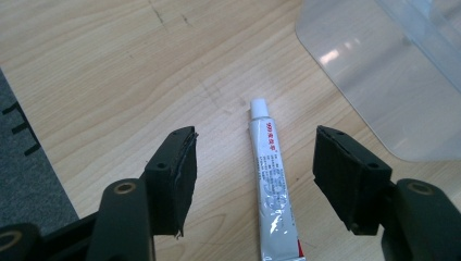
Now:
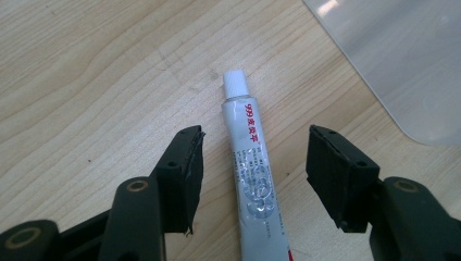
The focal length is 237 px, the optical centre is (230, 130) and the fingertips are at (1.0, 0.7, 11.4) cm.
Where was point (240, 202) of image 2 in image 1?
[261, 197]
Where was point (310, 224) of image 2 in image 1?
[316, 221]
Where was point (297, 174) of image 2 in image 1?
[305, 179]
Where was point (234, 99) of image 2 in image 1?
[258, 118]
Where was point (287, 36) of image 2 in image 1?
[297, 76]
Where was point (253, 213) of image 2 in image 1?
[270, 205]
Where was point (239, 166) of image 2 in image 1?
[261, 168]
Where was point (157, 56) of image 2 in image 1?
[201, 87]
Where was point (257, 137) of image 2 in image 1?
[274, 147]
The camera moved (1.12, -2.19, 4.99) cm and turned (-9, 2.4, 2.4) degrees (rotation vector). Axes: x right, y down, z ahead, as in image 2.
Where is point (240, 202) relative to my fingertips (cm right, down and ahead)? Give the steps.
Match in image 1: (261, 197)
Lens distortion: small
Corrected for the turn = (261, 197) rotated by (9, -2.4, -2.4) degrees = (252, 157)
Shift in y = 157 - 202 = -45 px
Pixels from centre = 157 - 130 = 27 px
Depth = (focal length × move down - pixels from centre × move ahead) / shift = (237 × (-2.19) - 27 × 4.99) / (-45) = (-519.03 - 134.73) / (-45) = -653.76 / (-45) = 14.5 cm
Right of the camera = (x - centre x) × depth / focal length = (240 - 230) × 14.5 / 237 = 0.6 cm
Down from the camera = (y - centre y) × depth / focal length = (202 - 130) × 14.5 / 237 = 4.4 cm
From the fingertips = (right, down, depth) - fingertips = (0.6, 4.4, 14.5) - (1.0, 0.7, 11.4) = (-0.4, 3.7, 3.1) cm
Between the fingers? no
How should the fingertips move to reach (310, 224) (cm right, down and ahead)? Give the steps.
Match in image 1: (316, 221)
Lens distortion: small
Corrected for the turn = (316, 221) rotated by (9, -2.4, -2.4) degrees = (304, 176)
Shift in y = 176 - 224 = -48 px
Pixels from centre = 176 - 130 = 46 px
Depth = (focal length × move down - pixels from centre × move ahead) / shift = (237 × (-2.19) - 46 × 4.99) / (-48) = (-519.03 - 229.54) / (-48) = -748.57 / (-48) = 15.6 cm
Right of the camera = (x - centre x) × depth / focal length = (310 - 230) × 15.6 / 237 = 5.3 cm
Down from the camera = (y - centre y) × depth / focal length = (224 - 130) × 15.6 / 237 = 6.2 cm
From the fingertips = (right, down, depth) - fingertips = (5.3, 6.2, 15.6) - (1.0, 0.7, 11.4) = (4.3, 5.5, 4.2) cm
Between the fingers? no
